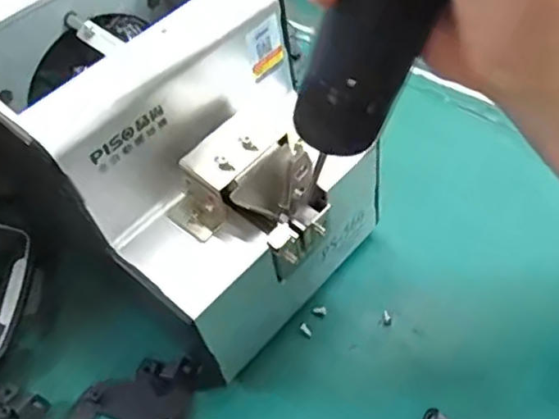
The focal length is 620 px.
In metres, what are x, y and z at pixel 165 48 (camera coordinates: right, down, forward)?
(-0.047, -0.068, 0.261)

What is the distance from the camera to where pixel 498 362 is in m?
0.309

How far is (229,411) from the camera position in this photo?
31.2 centimetres

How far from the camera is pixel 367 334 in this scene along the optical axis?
326 mm

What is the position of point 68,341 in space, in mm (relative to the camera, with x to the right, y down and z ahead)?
(-112, 70, 341)

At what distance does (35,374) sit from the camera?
33.4cm

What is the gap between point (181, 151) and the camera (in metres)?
0.295

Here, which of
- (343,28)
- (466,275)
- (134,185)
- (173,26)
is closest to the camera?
(343,28)

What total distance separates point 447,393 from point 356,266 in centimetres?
8.1

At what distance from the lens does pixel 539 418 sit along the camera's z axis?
29.1 centimetres

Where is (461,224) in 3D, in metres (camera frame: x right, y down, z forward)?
(0.102, 0.008, 0.336)

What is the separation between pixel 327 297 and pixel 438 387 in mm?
74

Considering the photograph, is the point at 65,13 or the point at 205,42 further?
the point at 65,13

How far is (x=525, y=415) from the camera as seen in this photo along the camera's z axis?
293 mm

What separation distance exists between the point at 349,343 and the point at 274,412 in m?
0.051

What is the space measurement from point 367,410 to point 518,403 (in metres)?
0.074

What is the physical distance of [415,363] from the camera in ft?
1.035

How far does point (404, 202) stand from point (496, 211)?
51mm

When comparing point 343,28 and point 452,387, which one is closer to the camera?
point 343,28

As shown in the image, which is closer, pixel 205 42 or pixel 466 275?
pixel 205 42

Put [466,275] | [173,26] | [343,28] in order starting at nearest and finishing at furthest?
[343,28], [173,26], [466,275]

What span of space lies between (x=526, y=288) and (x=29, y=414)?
26.2 centimetres

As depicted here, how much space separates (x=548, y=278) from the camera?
0.320 m
